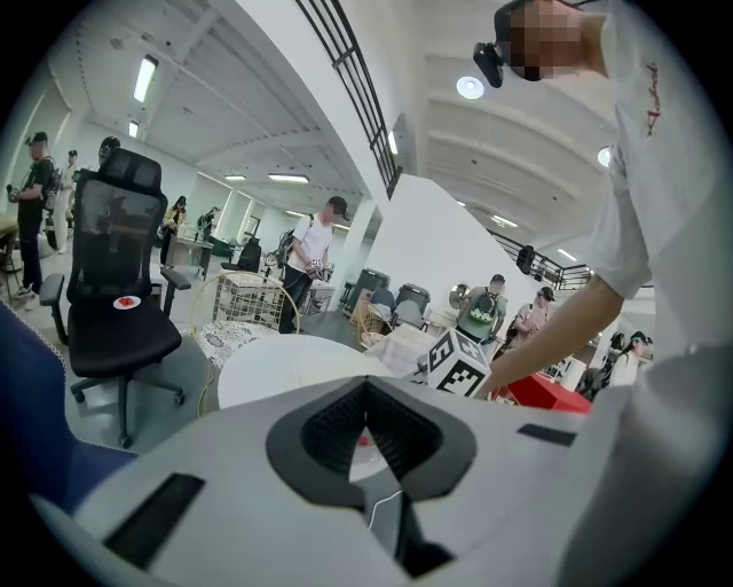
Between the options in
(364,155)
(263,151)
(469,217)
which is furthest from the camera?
(469,217)

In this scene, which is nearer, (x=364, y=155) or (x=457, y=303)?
(x=364, y=155)

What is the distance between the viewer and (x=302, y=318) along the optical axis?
2611 mm

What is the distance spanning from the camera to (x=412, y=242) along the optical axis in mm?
3818

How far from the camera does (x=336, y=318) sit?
3.276 metres

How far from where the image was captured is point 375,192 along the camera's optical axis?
3.084m

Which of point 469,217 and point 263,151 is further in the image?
point 469,217

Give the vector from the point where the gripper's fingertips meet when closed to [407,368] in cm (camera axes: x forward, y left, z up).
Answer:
(84.1, -23.6, -39.4)

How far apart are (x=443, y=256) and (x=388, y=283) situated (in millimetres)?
1401

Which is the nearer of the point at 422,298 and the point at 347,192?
the point at 422,298

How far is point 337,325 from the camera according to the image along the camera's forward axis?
114.28 inches

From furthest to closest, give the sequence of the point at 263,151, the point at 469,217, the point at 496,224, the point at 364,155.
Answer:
1. the point at 496,224
2. the point at 469,217
3. the point at 263,151
4. the point at 364,155

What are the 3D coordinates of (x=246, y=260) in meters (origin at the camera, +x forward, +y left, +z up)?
(3.156, 2.465, 0.657)

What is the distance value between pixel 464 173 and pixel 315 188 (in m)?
5.544

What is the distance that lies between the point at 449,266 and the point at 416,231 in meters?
1.112

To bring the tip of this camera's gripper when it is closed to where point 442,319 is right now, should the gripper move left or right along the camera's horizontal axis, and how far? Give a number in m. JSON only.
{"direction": "right", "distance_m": 1.620}

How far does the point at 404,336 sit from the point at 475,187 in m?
7.632

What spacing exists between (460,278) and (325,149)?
363.0cm

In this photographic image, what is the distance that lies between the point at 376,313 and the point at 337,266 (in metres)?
1.354

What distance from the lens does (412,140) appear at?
152.16 inches

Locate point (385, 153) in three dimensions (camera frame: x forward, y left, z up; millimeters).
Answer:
(3112, -425, 2994)

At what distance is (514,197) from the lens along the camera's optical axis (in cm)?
500.5

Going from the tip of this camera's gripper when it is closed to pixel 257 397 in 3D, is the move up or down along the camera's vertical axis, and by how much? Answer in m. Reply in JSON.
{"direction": "down", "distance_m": 0.167}

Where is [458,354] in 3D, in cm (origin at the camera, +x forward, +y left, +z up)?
(18.8, -11.2, -7.6)

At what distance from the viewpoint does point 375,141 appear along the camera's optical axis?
2.566 metres

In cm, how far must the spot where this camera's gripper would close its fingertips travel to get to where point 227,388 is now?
37.2

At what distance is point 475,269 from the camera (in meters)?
3.456
